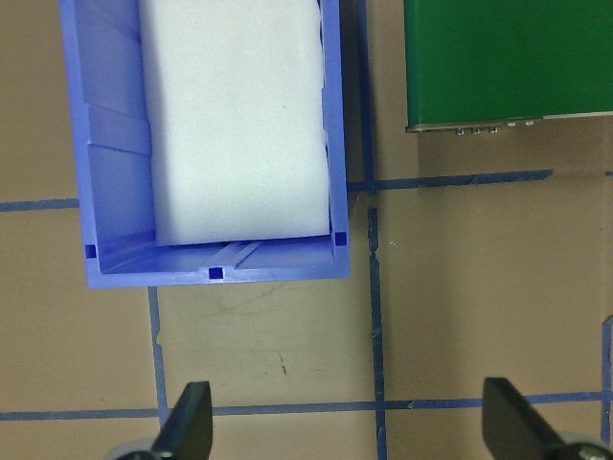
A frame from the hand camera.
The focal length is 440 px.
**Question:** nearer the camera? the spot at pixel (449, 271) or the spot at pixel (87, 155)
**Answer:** The spot at pixel (87, 155)

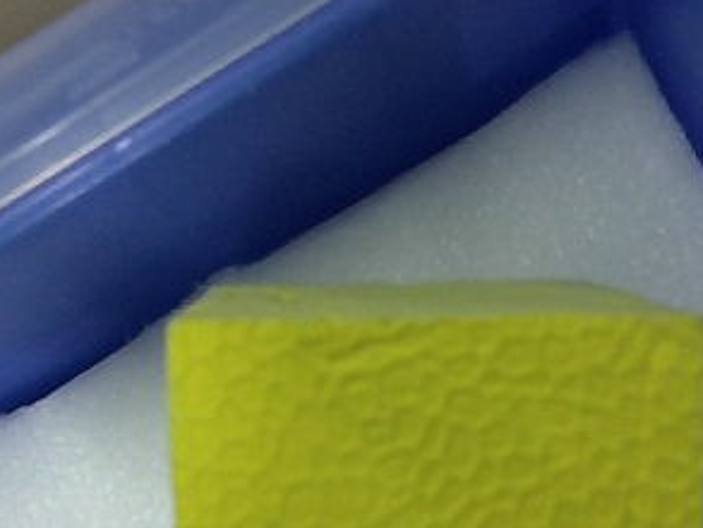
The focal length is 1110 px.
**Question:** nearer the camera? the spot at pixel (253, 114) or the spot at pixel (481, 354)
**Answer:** The spot at pixel (481, 354)

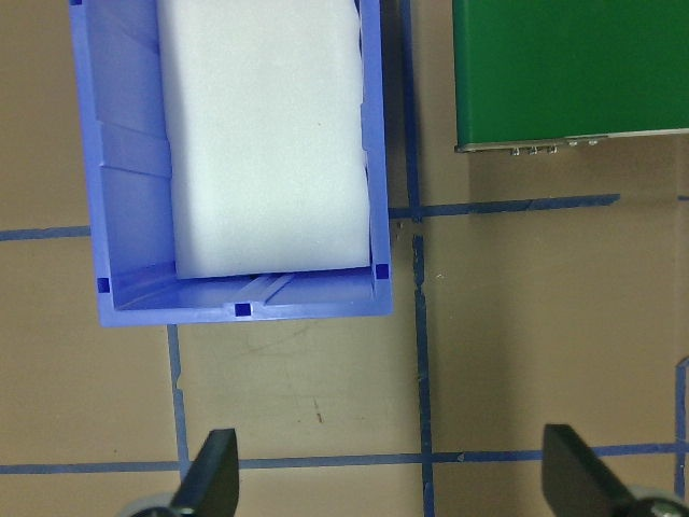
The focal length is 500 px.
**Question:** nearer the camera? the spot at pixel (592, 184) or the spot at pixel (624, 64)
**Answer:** The spot at pixel (624, 64)

